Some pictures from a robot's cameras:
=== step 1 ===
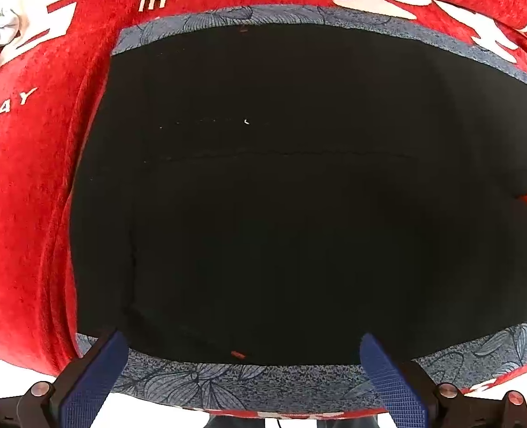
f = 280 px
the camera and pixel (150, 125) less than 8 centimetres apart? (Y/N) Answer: N
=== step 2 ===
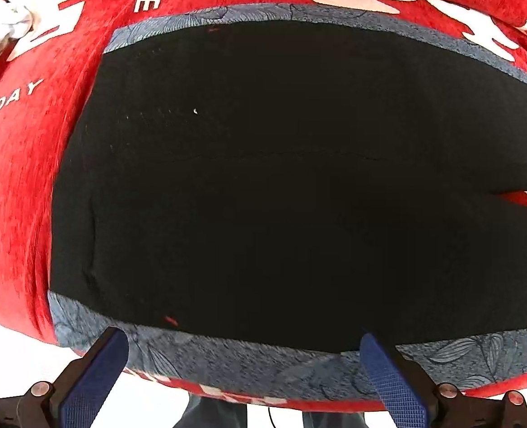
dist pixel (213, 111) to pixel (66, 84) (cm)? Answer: 24.2 centimetres
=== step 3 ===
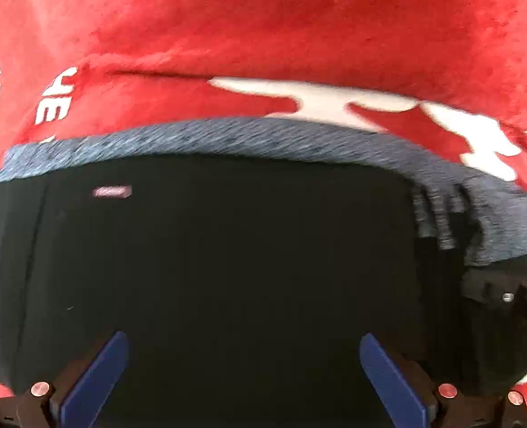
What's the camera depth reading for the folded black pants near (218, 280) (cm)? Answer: 16.0 centimetres
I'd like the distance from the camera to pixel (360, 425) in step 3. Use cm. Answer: 12.8 centimetres
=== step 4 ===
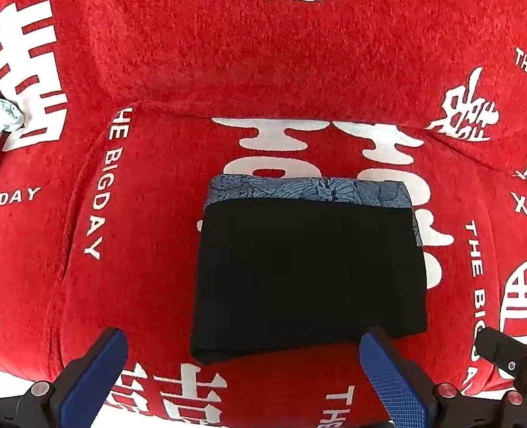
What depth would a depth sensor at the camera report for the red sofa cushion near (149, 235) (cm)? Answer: 36.2 centimetres
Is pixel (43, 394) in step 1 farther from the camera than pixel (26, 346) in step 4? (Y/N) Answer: N
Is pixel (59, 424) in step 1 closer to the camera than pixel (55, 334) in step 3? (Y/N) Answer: Y
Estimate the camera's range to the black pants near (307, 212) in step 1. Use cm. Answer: 17.1 centimetres
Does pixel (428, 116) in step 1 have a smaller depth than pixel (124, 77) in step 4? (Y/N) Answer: Y
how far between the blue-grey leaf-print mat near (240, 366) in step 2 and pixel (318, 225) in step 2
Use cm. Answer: 11.0 centimetres
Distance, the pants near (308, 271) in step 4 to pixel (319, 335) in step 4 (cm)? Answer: 7.0 centimetres
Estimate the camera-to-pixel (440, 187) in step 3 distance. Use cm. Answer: 18.4 centimetres
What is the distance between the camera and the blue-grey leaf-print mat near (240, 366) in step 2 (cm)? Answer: 17.2 centimetres
